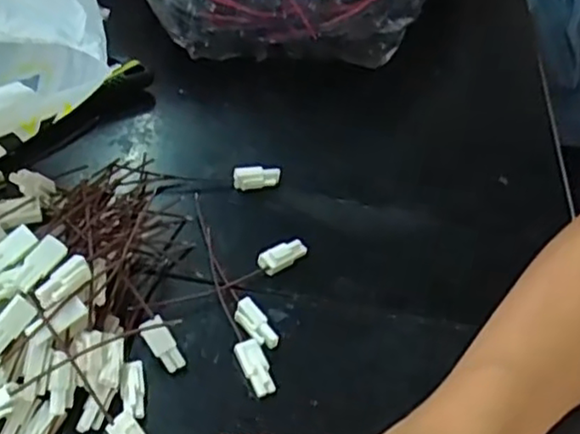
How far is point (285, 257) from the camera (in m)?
0.332
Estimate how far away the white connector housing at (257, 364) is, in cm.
29.7
